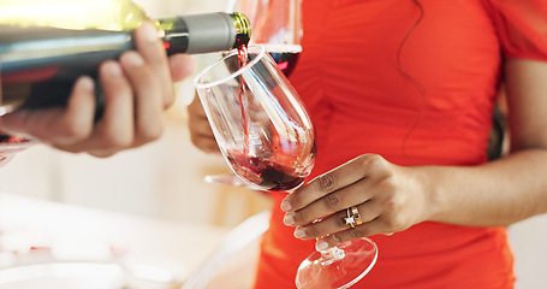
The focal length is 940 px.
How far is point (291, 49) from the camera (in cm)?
83.7
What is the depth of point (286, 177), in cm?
74.0
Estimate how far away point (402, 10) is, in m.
0.887
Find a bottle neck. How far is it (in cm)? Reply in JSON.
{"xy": [204, 33], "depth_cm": 68.2}
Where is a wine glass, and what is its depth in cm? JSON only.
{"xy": [257, 121], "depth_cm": 71.8}
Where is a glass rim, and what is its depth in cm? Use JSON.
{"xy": [231, 75], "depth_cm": 70.4}
